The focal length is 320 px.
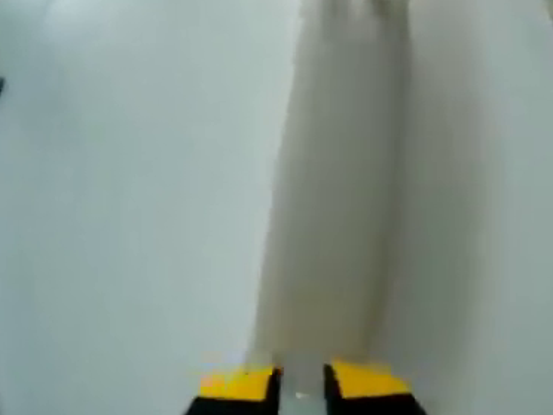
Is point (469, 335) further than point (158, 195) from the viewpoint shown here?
No

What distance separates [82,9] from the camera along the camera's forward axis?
0.796ft

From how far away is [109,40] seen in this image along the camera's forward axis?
0.22 m

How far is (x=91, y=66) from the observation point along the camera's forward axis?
8.48 inches

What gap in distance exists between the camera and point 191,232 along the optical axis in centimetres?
17.0

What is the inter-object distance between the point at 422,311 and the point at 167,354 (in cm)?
14.6

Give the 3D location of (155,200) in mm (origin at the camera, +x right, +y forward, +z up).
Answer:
(-73, 178, 5)

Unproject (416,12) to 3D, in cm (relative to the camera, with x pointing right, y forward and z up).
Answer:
(8.9, 16.2, 13.2)

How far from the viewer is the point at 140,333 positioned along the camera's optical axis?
169mm

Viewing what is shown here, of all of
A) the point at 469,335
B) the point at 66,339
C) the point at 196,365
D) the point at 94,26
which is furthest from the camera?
the point at 94,26

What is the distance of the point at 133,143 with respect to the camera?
189mm

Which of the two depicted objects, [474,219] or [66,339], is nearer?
[474,219]

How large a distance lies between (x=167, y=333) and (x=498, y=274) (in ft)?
0.62

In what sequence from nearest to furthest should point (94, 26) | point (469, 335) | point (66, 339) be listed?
1. point (469, 335)
2. point (66, 339)
3. point (94, 26)

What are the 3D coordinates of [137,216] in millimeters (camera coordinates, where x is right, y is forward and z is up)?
(-86, 180, -4)

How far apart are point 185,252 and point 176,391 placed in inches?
3.43

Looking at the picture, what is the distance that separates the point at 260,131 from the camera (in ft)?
0.56

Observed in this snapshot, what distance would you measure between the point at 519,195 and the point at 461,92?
6.8 cm

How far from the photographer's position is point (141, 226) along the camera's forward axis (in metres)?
0.18

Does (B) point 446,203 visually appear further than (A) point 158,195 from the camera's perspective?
No

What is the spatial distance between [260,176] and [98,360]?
17.0cm

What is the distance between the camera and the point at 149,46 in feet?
0.66
